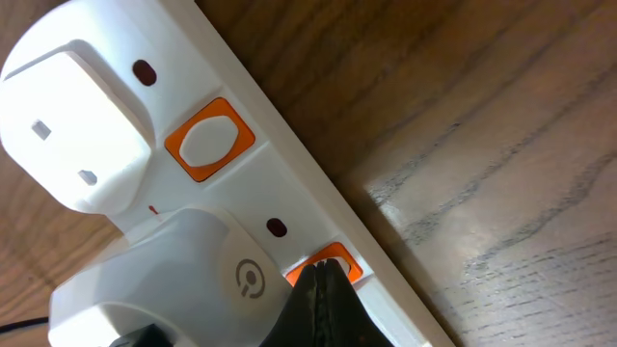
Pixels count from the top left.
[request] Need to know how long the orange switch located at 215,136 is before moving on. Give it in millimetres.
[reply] About 22 millimetres
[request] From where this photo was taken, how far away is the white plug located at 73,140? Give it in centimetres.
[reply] About 8.8 centimetres
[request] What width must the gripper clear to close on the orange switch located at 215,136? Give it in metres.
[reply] About 0.015 metres
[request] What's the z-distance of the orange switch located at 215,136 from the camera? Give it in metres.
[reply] About 0.085 metres
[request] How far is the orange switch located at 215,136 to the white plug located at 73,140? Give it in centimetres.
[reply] About 4.1 centimetres
